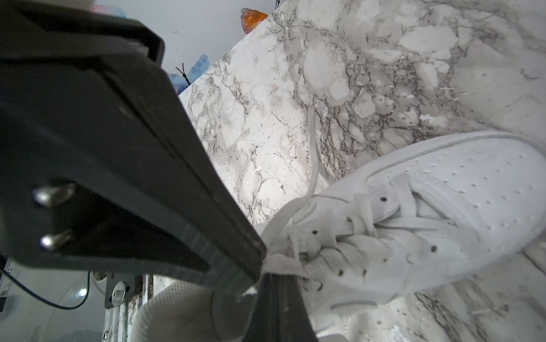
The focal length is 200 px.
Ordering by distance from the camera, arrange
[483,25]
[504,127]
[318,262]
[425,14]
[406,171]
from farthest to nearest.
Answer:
[425,14] > [483,25] > [504,127] > [406,171] > [318,262]

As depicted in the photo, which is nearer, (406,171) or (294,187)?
(406,171)

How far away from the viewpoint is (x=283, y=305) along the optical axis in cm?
7.0

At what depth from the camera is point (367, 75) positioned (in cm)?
24.0

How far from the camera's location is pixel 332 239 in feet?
0.354

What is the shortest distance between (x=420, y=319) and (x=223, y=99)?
0.366 meters

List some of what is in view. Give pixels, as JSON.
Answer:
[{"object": "thin strand", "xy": [312, 147]}, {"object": "lace", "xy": [283, 265]}]

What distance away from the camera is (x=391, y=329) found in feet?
0.506

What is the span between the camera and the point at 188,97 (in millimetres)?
412

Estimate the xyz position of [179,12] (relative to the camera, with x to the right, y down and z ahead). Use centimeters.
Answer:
(-18.7, -29.7, 38.9)

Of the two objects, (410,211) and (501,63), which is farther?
(501,63)

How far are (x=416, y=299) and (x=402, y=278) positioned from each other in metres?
0.075

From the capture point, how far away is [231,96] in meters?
0.346

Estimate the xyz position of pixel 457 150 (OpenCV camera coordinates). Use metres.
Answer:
(0.125, -0.013, 0.133)

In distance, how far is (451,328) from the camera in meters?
0.141

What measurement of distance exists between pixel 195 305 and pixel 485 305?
0.208m

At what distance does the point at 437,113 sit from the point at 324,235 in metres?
0.178

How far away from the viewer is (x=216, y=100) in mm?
363
